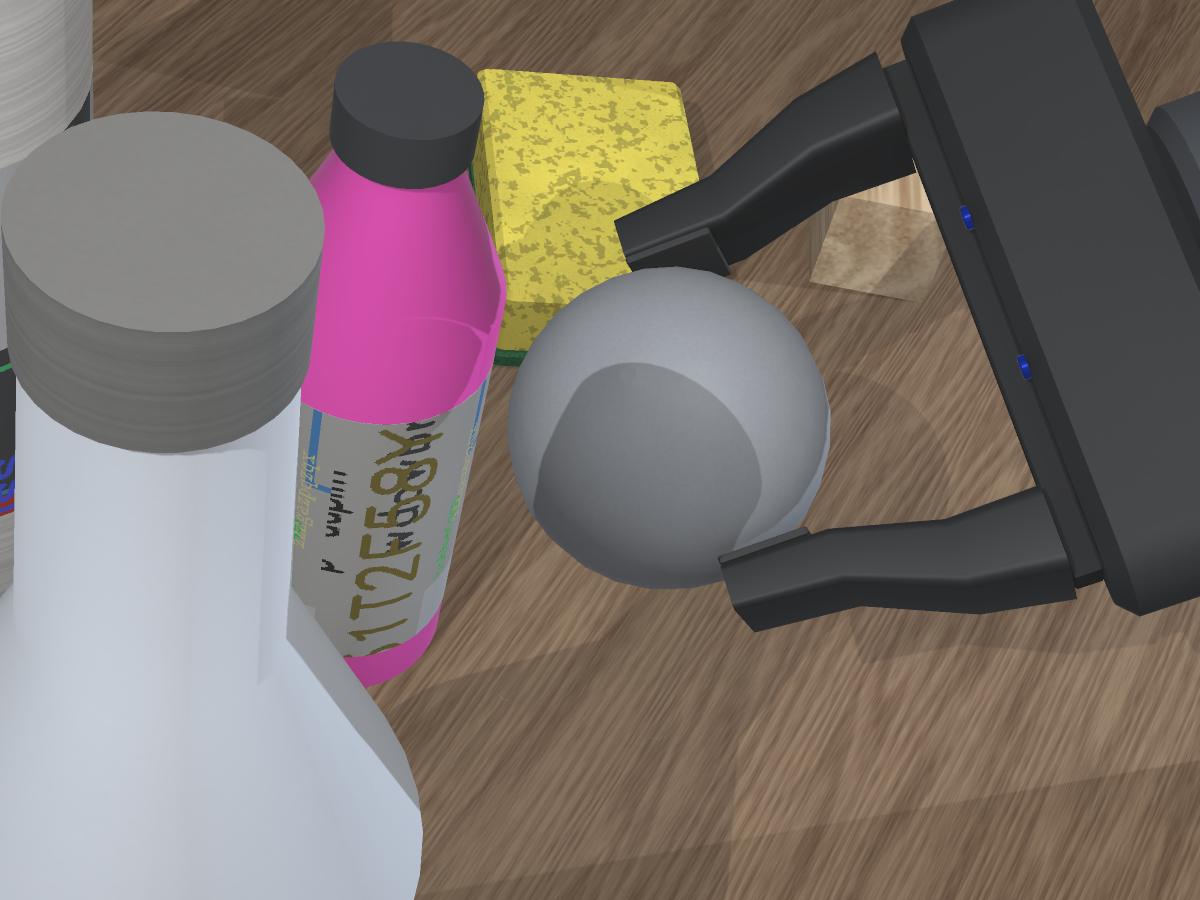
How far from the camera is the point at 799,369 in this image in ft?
1.313

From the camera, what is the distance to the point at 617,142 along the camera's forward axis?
629mm

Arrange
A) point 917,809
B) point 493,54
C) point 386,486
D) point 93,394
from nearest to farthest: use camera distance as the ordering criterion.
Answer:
point 93,394 → point 386,486 → point 917,809 → point 493,54

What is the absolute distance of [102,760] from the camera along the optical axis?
231 millimetres

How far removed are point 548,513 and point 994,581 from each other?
8.9 centimetres

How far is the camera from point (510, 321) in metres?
0.585

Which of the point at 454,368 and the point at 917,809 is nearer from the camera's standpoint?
the point at 454,368

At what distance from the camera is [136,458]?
0.643 ft

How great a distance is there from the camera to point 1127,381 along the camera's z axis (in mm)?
382

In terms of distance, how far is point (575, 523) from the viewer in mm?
399

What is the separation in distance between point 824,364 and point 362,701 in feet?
1.230

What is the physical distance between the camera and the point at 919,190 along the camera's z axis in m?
0.629

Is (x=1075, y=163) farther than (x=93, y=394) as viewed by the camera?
Yes

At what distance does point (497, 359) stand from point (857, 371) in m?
0.114

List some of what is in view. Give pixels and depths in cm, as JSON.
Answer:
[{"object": "bottle", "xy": [394, 354], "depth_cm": 42.4}]

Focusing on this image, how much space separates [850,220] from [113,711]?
0.435 m

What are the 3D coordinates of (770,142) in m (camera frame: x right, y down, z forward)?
(0.035, -0.064, 0.418)

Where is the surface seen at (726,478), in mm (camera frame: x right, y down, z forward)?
(24, 5, 388)
